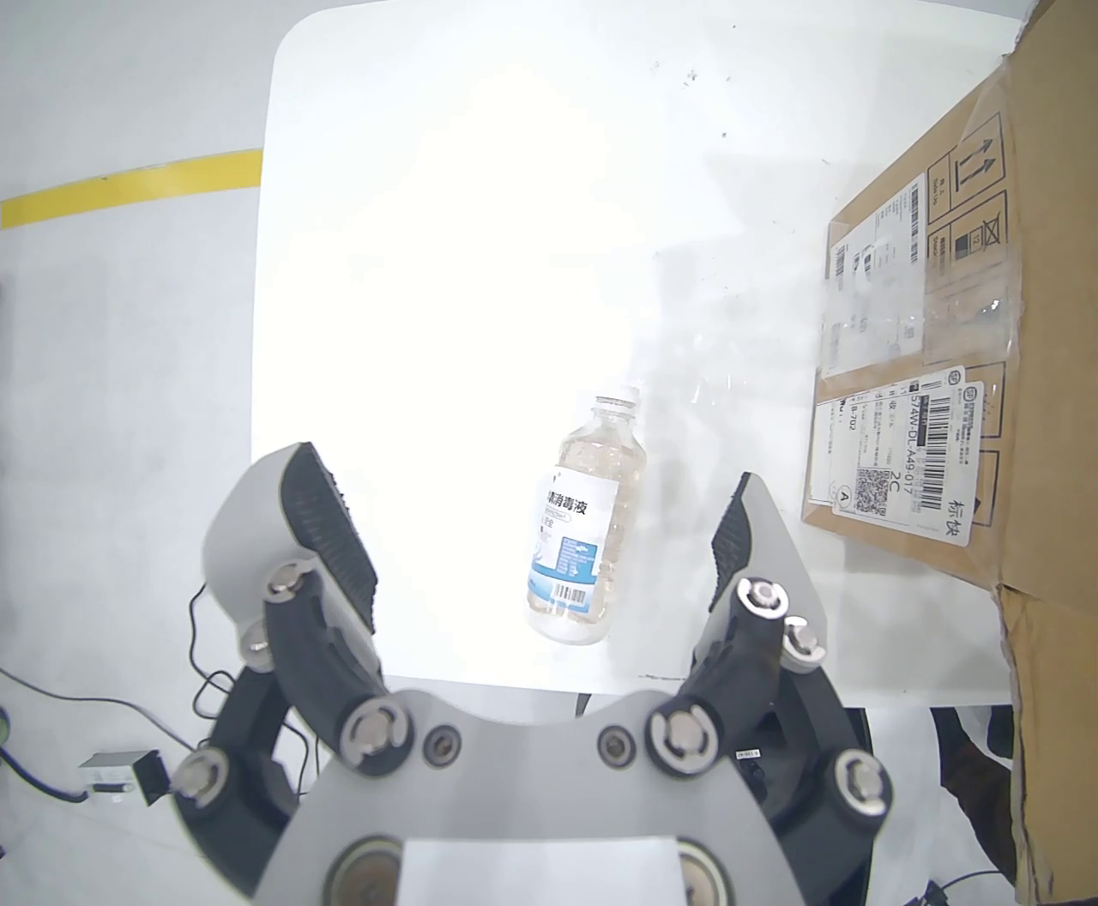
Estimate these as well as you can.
Considering only the image's vertical axis, to reach the barcode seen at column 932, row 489, which way does the cardboard box seen at column 936, row 319 need to move?
Answer:
Down.
is the bottle narrow enough for a gripper opening of 90 mm?
Answer:
Yes.
which way does the cardboard box seen at column 936, row 319 move in the image to get to the bottle, up or down?
Answer:
Down.
Seen from the wrist camera, is moving the barcode toward the bottle a move to the right or to the left?
Answer:
Left.
In the picture, would the cardboard box seen at column 936, row 319 be moved right or left to get to the bottle?
Answer:
Left.
